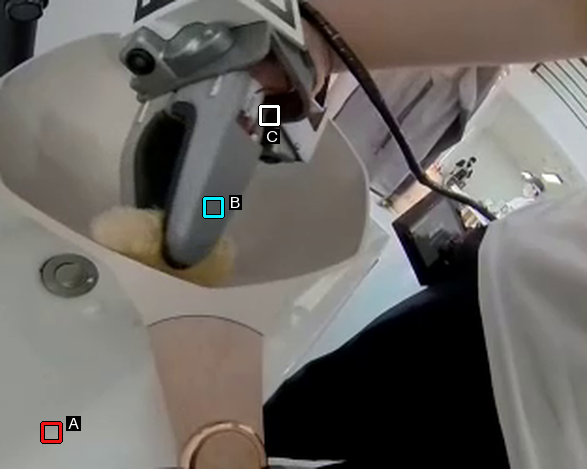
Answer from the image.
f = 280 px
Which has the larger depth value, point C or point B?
point C
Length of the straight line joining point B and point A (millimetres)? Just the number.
194
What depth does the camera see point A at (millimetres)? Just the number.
116
